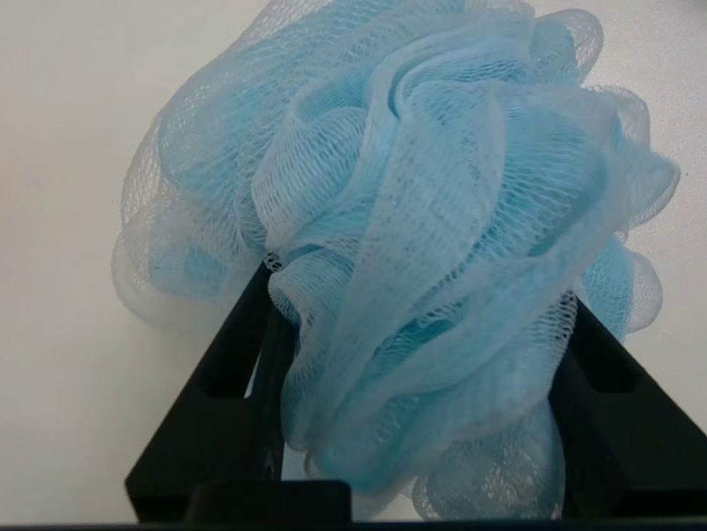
[request] need distance the pouf near column 406, row 206 to point column 18, row 282
[reply] About 22.2 cm apart.
[request] need distance point column 91, row 355 to point column 484, row 206
[reply] About 21.1 cm apart.
[request] need distance point column 130, row 455 to point column 449, row 254
[reply] About 20.9 cm apart.
[request] need distance point column 668, row 60 to point column 5, row 179
[reply] About 31.0 cm apart.
[request] Looking at this photo, what's the depth of the pouf near column 406, row 206?
[reply] Somewhere near 9.0 cm.
[request] Which is the far one, point column 484, row 206 or point column 668, row 60?
[reply] point column 668, row 60
[request] Along the viewing direction, how far away is point column 5, row 179?
[reply] The depth is 22.9 cm.
